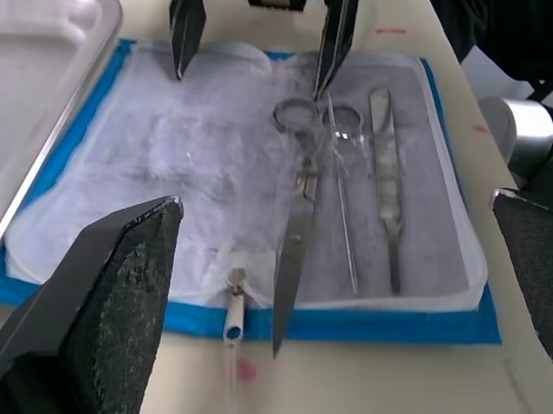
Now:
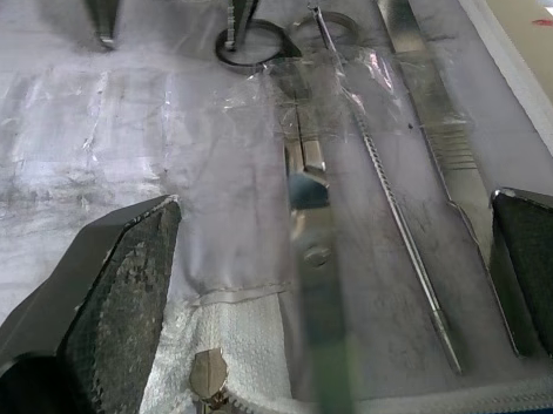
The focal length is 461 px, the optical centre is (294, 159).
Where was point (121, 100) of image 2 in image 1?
[208, 134]
